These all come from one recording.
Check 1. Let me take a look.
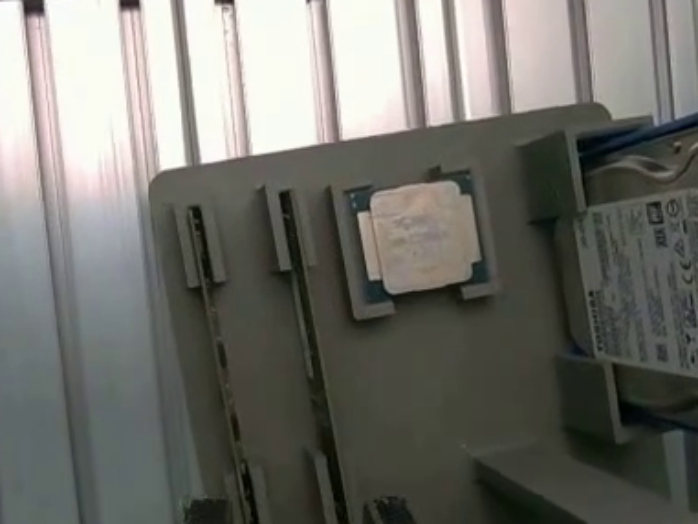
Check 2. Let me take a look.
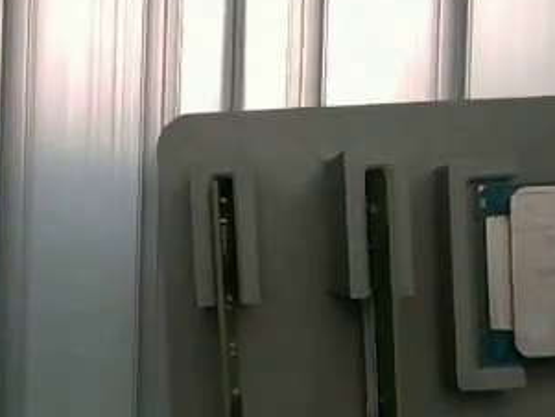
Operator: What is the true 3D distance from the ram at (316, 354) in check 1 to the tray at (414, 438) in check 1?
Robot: 6 cm
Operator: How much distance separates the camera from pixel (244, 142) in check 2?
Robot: 20 cm
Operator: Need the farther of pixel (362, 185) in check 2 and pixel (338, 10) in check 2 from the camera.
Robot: pixel (338, 10) in check 2
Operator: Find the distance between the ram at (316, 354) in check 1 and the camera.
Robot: 29 cm
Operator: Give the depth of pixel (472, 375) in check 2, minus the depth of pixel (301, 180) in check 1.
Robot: -12 cm
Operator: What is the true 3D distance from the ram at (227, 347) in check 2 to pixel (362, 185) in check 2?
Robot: 5 cm
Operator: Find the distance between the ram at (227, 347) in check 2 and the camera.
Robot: 17 cm
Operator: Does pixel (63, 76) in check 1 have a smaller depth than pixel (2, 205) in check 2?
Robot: no
